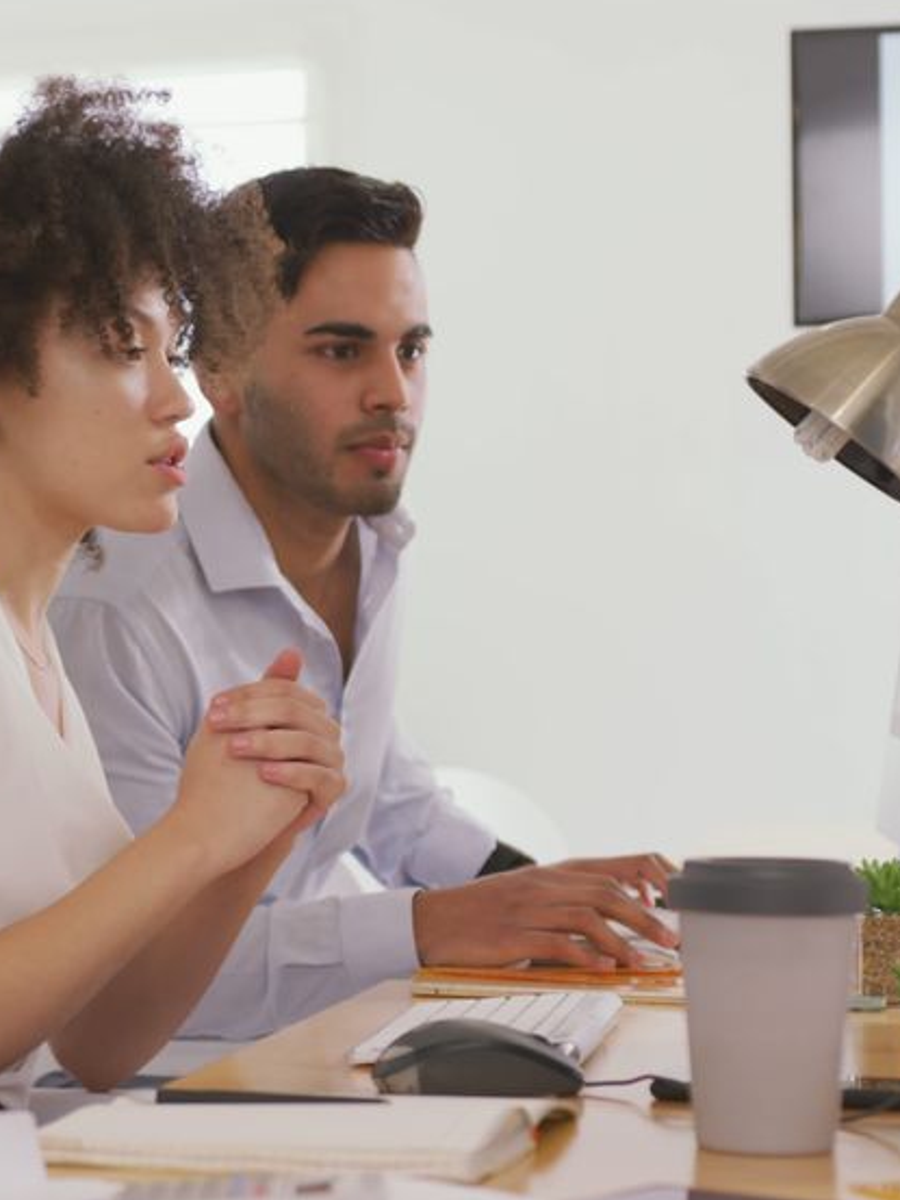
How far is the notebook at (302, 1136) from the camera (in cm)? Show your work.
Edge pixels: (40, 1140), (537, 1140)
Real size ≈ 22.7 cm
Size in pixels = 537 - 40 = 497 px
Focal length ≈ 2330 px
Distance = focal length · real size / size in pixels = 2330 · 22.7 / 497 = 106.4 cm
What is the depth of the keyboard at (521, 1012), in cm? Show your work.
Edge pixels: (376, 1032), (613, 1030)
Real size ≈ 15.3 cm
Size in pixels = √((613 - 376)² + (1032 - 1030)²) = 237 px
Distance = focal length · real size / size in pixels = 2330 · 15.3 / 237 = 150.4 cm
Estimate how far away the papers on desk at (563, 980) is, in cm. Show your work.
Edge pixels: (411, 983), (681, 983)
Real size ≈ 21.0 cm
Size in pixels = 681 - 411 = 270 px
Distance = focal length · real size / size in pixels = 2330 · 21.0 / 270 = 181.2 cm
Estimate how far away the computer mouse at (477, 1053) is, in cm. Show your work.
Edge pixels: (372, 1065), (583, 1072)
Real size ≈ 11.3 cm
Size in pixels = √((583 - 372)² + (1072 - 1065)²) = 211 px
Distance = focal length · real size / size in pixels = 2330 · 11.3 / 211 = 124.8 cm
